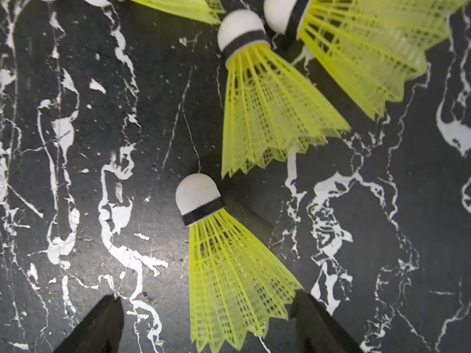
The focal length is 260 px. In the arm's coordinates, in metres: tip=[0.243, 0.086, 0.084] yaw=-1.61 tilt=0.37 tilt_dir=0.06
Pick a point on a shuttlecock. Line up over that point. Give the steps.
Shuttlecock: pixel (243, 287)
Where the gripper would land: (213, 249)
Offset right in the picture ≈ 0.016 m
Offset up in the picture ≈ -0.013 m
Picture right, in the arm's axes = (cos(yaw), sin(yaw)) = (cos(-1.61), sin(-1.61)) = (-0.039, -0.999)
Picture up, in the arm's axes = (-sin(yaw), cos(yaw)) = (0.999, -0.039)
Move = offset right · picture right + offset up · picture up = 0.016 · (-0.039, -0.999) + (-0.013) · (0.999, -0.039) = (-0.014, -0.015) m
Target = tip + move = (0.243, 0.086) + (-0.014, -0.015) = (0.229, 0.071) m
Length of the move = √((-0.014)² + (-0.015)²) = 0.021 m
Already lined up (within 0.02 m)? 0.021 ≥ 0.02, so no
